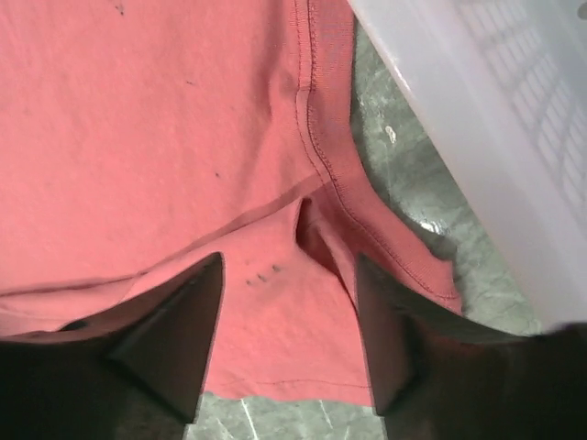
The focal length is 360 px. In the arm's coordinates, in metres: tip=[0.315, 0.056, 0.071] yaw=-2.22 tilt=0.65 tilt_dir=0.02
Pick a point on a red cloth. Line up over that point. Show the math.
Red cloth: pixel (176, 132)
Spot straight below the gripper: (333, 219)
Gap right in the image ≈ -0.108 m
Gap up in the image ≈ 0.040 m
Image right, in the arm's axes = (cos(yaw), sin(yaw)) = (cos(-2.22), sin(-2.22)) = (-0.605, -0.797)
Image up, in the arm's axes = (-sin(yaw), cos(yaw)) = (0.797, -0.605)
Move = gap right · image right + gap up · image up = -0.108 · (-0.605, -0.797) + 0.040 · (0.797, -0.605) = (0.097, 0.062) m
New position = tip + move = (0.315, 0.056) + (0.097, 0.062) = (0.412, 0.118) m
Distance to move = √(0.097² + 0.062²) = 0.115 m
Already lined up (within 0.02 m)? 0.115 ≥ 0.02, so no
